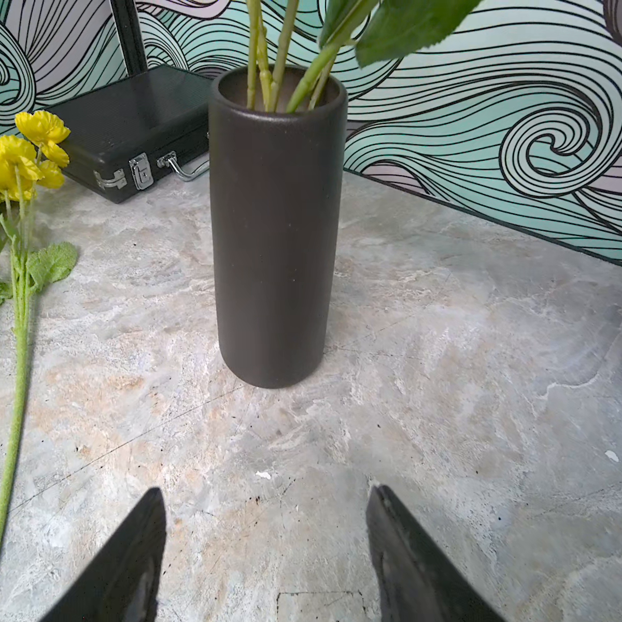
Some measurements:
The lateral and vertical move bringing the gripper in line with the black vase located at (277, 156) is 7 millimeters to the right and 72 millimeters up.
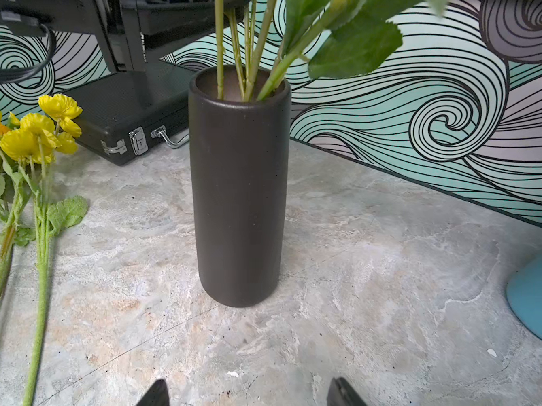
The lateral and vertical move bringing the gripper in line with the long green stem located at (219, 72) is 19 millimeters to the left and 100 millimeters up.
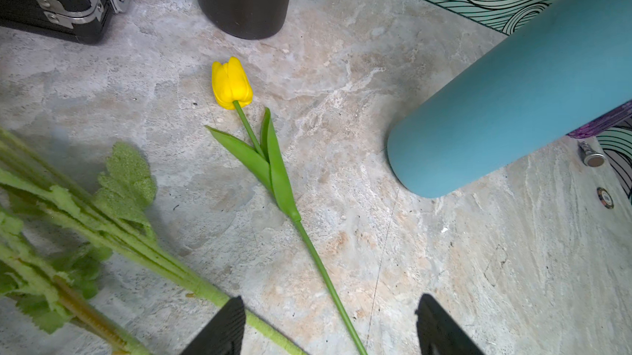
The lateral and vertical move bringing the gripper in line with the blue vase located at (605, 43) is 159 millimeters to the right and 82 millimeters up.
